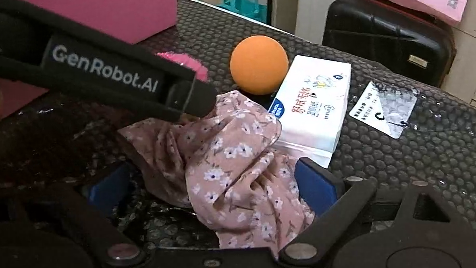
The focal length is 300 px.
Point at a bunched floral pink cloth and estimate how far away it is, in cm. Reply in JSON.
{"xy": [235, 164], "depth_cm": 11.8}
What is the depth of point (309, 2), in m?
0.98
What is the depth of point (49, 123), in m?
0.19
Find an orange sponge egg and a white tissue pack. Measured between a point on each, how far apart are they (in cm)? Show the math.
Orange sponge egg: at (259, 64), depth ≈ 19.3 cm
White tissue pack: at (312, 107), depth ≈ 16.2 cm
Offset across the image ≈ 3.7 cm
Depth offset = 19.3 - 16.2 = 3.1 cm
Straight-line distance = √(offset across the image² + depth offset²) = √(3.7² + 3.1²) = 4.8 cm
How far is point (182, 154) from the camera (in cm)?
13.7
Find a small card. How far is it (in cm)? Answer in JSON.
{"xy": [385, 109], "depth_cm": 18.2}
